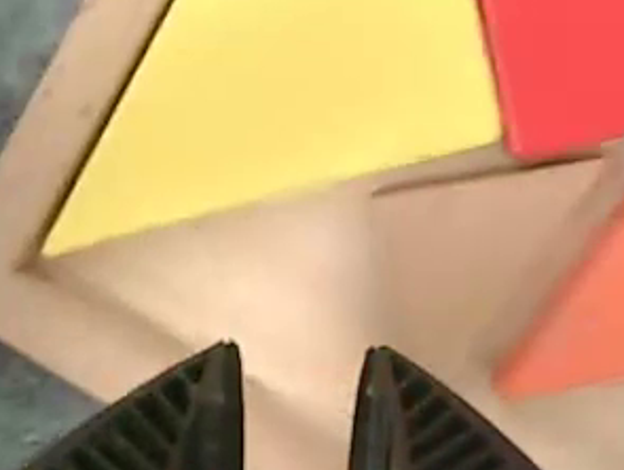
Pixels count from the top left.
Please report the distance between the lens and the yellow triangle at (297,39). A rough figure will do. Spell it out.
=> Fourteen centimetres.
Please report the distance between the lens and the surface at (187,53). A rough figure will do. Spell it out.
=> Fourteen centimetres.
Please report the distance between the lens and the surface at (7,94). A rough figure will do. Spell it out.
=> Fifteen centimetres.
Please report the distance between the lens and the surface at (517,75). A rough figure will do. Spell it out.
=> Fourteen centimetres.
Please report the distance between the lens and the surface at (358,115). A rough figure will do. Spell it out.
=> Fourteen centimetres.
Please report the distance between the lens and the surface at (472,413). A rough figure will do. Spell it out.
=> Eleven centimetres.
camera to the surface at (574,403) distance pls
A rough figure will do. Spell it out.
=> Fifteen centimetres.
Any idea how far the surface at (130,291) is from the surface at (187,53)? A rough figure will do. Spell it out.
=> Four centimetres.
